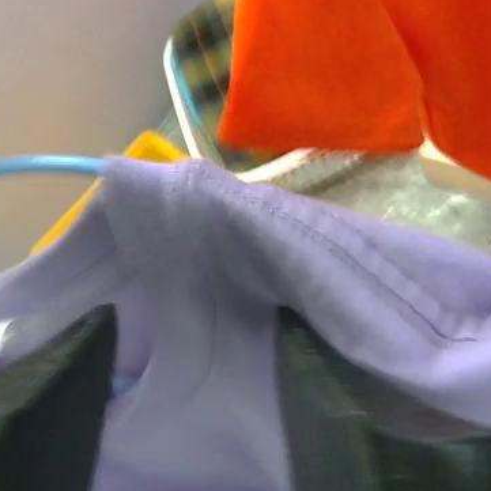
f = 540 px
side shift to align with the cloth at <490, 41>: 187 millimeters right
the cloth at <490, 41> forward distance from tips along the gripper's axis: 251 millimeters
